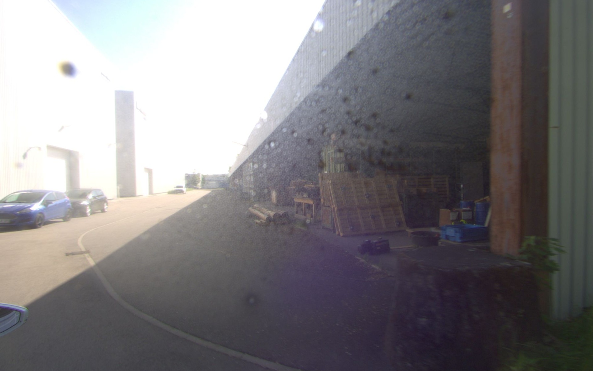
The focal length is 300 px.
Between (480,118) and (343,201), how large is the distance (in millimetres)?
12353

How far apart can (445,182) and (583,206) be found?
9058 millimetres

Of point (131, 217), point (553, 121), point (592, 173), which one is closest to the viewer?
point (553, 121)

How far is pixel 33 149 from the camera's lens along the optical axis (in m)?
19.5

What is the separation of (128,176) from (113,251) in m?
40.6

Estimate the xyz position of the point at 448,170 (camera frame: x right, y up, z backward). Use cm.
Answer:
(613, 79, -1227)

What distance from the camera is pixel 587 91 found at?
286 cm

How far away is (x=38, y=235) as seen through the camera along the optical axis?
10.3m

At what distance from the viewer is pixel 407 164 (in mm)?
11832

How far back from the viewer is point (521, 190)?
8.87 feet

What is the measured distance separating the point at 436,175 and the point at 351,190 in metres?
5.19

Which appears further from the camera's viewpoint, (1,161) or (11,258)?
(1,161)

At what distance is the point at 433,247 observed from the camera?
561 centimetres

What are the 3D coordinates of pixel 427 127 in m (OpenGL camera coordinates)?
(8.23, 3.86, -19.05)

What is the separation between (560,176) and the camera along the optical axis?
278 cm

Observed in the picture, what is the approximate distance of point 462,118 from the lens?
16489mm

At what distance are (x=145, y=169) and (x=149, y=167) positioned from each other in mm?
3380

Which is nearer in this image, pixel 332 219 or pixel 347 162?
pixel 332 219

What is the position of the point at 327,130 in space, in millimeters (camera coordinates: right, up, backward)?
(2253, 4292, -22392)

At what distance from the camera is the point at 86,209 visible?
648 inches

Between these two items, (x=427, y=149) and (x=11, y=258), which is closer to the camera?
(x=11, y=258)

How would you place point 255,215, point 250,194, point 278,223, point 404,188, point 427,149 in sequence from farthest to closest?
point 250,194, point 255,215, point 427,149, point 278,223, point 404,188

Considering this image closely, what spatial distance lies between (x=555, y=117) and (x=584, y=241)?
1.18m
